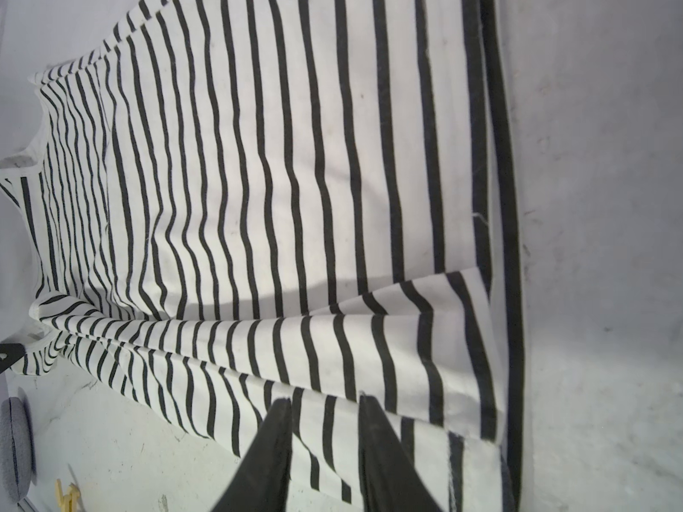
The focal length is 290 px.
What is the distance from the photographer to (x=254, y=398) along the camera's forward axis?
0.569 ft

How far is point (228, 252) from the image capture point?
184 millimetres

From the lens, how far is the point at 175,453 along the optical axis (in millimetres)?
243

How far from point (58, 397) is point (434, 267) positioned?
51.3 centimetres

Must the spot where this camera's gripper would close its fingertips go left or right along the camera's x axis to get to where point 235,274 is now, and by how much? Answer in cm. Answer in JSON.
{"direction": "left", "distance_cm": 6.2}

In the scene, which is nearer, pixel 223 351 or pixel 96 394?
pixel 223 351

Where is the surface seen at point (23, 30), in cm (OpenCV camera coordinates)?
(-36.1, -23.9, 29.4)

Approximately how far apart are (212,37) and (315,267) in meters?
0.15

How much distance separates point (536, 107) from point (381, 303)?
9.1cm

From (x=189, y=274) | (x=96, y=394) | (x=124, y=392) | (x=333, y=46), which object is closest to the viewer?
(x=333, y=46)

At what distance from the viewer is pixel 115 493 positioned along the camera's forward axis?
0.31m

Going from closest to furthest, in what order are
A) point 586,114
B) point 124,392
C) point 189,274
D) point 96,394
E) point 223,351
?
point 586,114
point 223,351
point 189,274
point 124,392
point 96,394

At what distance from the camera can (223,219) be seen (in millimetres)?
183

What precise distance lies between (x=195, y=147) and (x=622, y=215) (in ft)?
0.71

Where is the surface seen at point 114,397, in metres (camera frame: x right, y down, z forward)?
(-0.235, 0.137, 0.286)

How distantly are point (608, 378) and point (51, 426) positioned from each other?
0.61 meters

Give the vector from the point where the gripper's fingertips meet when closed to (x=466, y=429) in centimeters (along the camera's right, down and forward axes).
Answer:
(5.7, 1.7, 2.5)

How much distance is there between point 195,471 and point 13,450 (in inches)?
17.78

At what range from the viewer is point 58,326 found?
0.27 m

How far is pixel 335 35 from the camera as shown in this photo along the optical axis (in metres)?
0.14

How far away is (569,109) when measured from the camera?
10.2 centimetres

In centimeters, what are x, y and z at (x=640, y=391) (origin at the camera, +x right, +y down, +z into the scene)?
(9.9, 4.2, 10.4)

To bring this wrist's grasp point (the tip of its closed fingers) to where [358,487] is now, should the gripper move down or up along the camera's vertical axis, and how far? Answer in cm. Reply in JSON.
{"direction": "down", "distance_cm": 6.4}

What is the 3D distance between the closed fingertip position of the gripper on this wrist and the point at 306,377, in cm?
5.9

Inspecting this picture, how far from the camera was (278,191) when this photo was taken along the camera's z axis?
0.16m

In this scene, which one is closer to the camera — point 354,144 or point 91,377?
point 354,144
